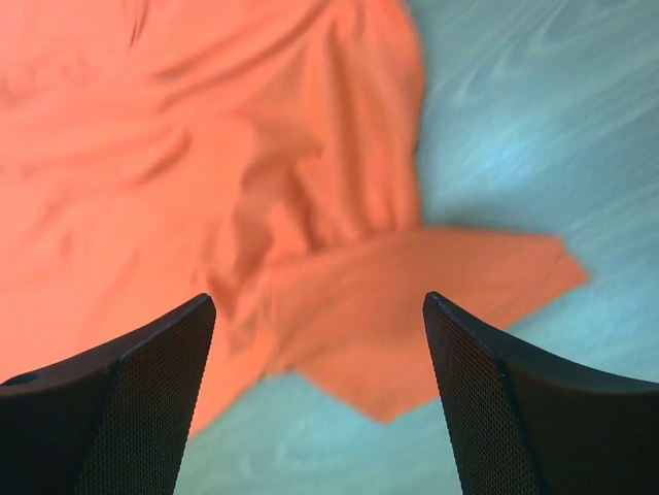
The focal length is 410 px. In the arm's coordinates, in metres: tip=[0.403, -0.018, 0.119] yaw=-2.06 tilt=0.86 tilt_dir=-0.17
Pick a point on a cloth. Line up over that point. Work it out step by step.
Cloth: at (218, 149)
Spot straight below the gripper: (380, 271)
Error right in the picture ≈ -0.111 m
Error up in the picture ≈ 0.081 m
Picture right, in the arm's axes = (cos(yaw), sin(yaw)) = (cos(-2.06), sin(-2.06)) = (-0.470, -0.883)
Picture up, in the arm's axes = (-sin(yaw), cos(yaw)) = (0.883, -0.470)
Move = error right · picture right + error up · picture up = -0.111 · (-0.470, -0.883) + 0.081 · (0.883, -0.470) = (0.124, 0.060) m
New position = tip + move = (0.403, -0.018) + (0.124, 0.060) = (0.527, 0.042) m
Length of the move = √(0.124² + 0.060²) = 0.138 m
Lined up to begin with (within 0.02 m)? 0.138 ≥ 0.02, so no
